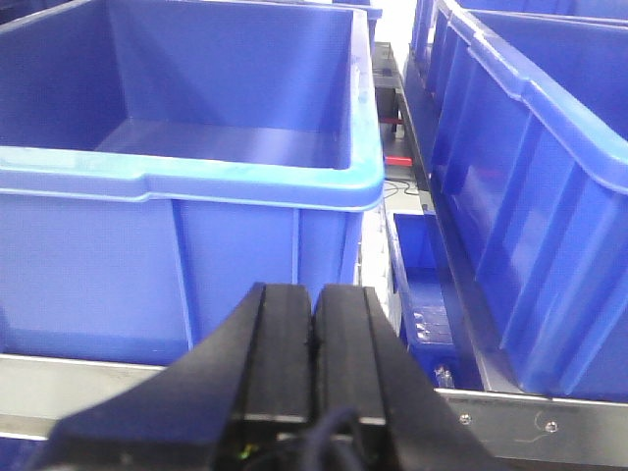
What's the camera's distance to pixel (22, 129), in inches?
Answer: The camera is 17.8 inches from pixel (22, 129).
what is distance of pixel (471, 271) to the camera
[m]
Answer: Estimated at 0.430 metres.
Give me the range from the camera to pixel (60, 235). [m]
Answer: I'd say 0.268 metres.
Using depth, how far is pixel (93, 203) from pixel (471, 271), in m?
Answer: approx 0.317 metres
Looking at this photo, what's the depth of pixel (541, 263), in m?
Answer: 0.293 metres from the camera.
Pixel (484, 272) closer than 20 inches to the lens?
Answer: yes
